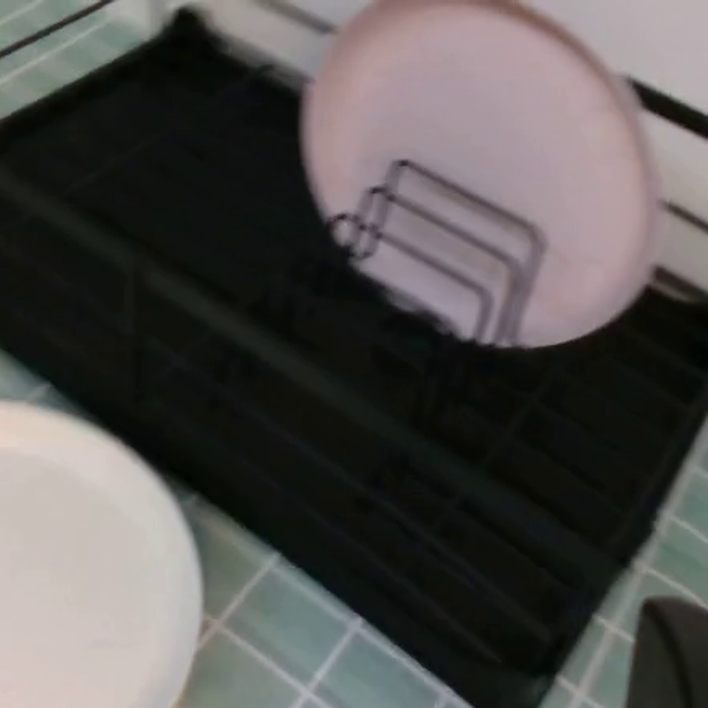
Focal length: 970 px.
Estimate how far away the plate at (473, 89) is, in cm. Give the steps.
True size ~ 19.8 cm
Edge pixels: (326, 59), (650, 273)
Apparent size = sqrt((650 - 326)**2 + (273 - 59)**2) = 388 px
Depth = focal length * true size / apparent size = 970 * 19.8 / 388 = 49.5 cm
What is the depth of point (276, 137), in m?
0.633
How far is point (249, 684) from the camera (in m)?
0.409
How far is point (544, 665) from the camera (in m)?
0.402
